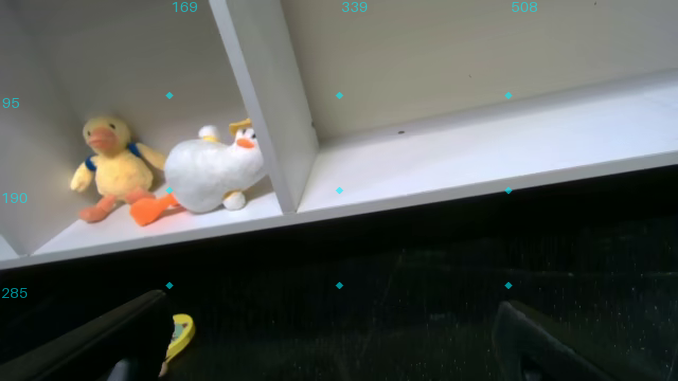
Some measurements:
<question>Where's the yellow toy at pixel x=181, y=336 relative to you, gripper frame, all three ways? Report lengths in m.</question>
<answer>0.148 metres to the left; 0.196 metres down; 0.145 metres forward</answer>
